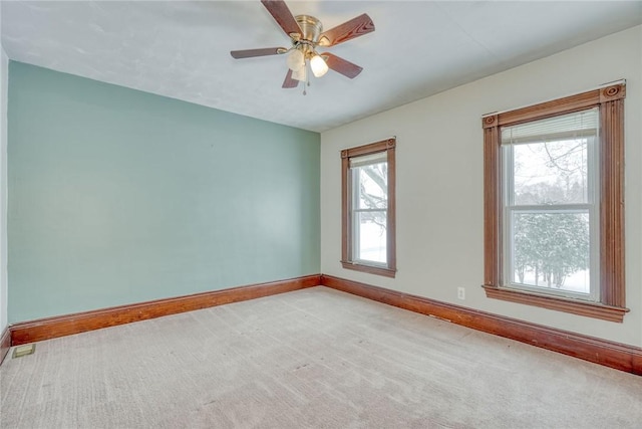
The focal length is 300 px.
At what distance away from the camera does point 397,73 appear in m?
2.94

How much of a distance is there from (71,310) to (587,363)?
462cm

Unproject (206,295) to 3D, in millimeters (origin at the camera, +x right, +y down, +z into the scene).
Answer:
(-1458, 1031, 3795)

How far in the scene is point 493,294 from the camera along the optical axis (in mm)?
2957

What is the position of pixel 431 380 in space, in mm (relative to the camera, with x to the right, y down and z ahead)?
(794, 1185, 2141)

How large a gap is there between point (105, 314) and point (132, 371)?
3.88ft

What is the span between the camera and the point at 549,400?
75.1 inches

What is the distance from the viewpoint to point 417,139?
143 inches

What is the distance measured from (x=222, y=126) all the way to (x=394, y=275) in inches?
119

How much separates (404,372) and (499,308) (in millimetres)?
1325

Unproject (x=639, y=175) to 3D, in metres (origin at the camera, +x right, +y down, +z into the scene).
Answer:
(2.32, -0.29, 2.18)

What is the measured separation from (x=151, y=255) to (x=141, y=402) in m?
1.88

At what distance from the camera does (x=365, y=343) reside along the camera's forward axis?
9.08 ft

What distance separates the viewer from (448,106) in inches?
132

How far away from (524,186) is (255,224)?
326cm

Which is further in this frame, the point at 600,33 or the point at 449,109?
the point at 449,109

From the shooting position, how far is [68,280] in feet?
9.71

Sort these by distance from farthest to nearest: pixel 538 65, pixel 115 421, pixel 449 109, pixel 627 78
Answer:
pixel 449 109, pixel 538 65, pixel 627 78, pixel 115 421

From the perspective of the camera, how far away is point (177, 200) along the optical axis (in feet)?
11.9

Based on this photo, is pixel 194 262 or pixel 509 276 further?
pixel 194 262

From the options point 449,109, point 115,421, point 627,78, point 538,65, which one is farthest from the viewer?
point 449,109

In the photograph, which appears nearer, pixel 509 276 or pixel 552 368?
pixel 552 368

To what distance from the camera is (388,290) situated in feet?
12.9
